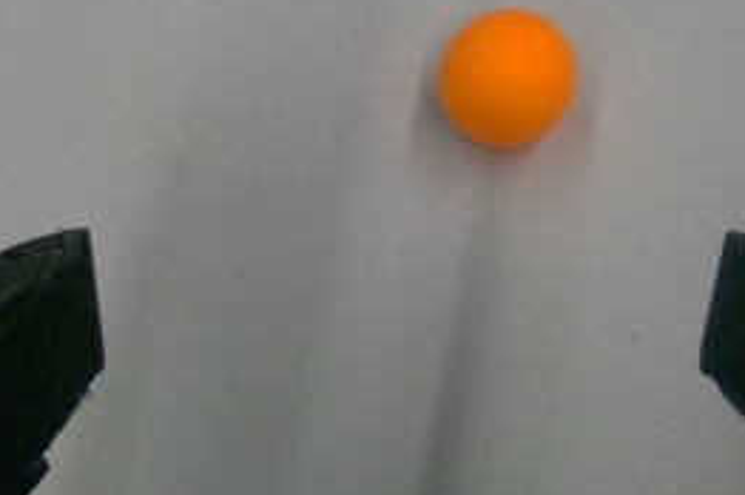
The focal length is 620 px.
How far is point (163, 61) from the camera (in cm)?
24.1
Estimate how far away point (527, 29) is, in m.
0.172
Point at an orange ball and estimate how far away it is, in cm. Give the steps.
Location: (507, 72)
Edge pixels: (508, 9), (508, 146)
Size in the image = 146 - 9 = 137 px
Physical size ~ 3.9 cm
Distance from the camera = focal length * physical size / size in the image = 620 * 3.9 / 137 = 17.6 cm
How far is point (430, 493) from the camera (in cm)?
18.7
